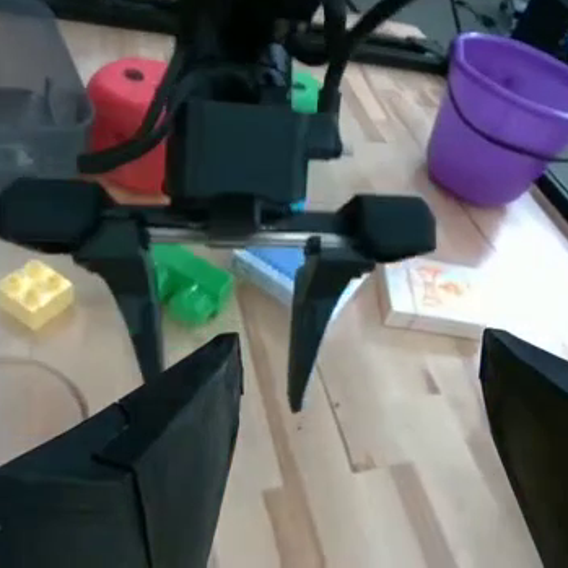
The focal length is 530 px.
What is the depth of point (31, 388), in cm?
30.0
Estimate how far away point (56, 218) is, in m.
0.212
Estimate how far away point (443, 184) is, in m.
0.571
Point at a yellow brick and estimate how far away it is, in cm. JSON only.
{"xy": [33, 290], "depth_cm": 32.0}
